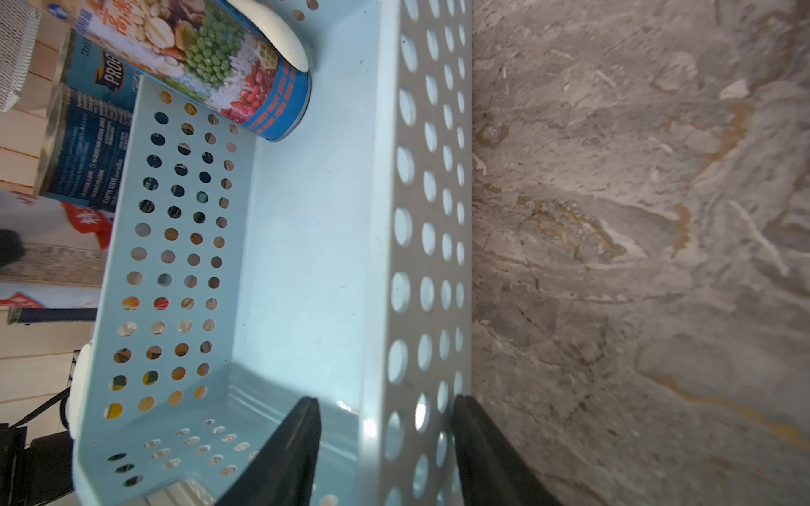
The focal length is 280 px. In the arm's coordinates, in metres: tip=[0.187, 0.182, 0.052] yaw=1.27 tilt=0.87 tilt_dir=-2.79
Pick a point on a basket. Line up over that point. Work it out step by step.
Basket: at (288, 278)
Where the gripper would land: (391, 410)
Error right in the picture ~ -0.117 m
Error up in the picture ~ 0.051 m
Picture right, in the arm's axes = (cos(yaw), sin(yaw)) = (cos(1.27), sin(1.27)) = (0.296, 0.955)
Picture up, in the arm's axes = (-sin(yaw), cos(yaw)) = (-0.955, 0.296)
Move = error right * picture right + error up * picture up = -0.117 * (0.296, 0.955) + 0.051 * (-0.955, 0.296) = (-0.083, -0.097) m
Goal = tip + move = (0.187, 0.182) + (-0.083, -0.097) = (0.104, 0.085) m
Distance to move = sqrt((-0.083)**2 + (-0.097)**2) = 0.128 m
Lined up before the move (within 0.02 m)? 0.128 >= 0.02, so no
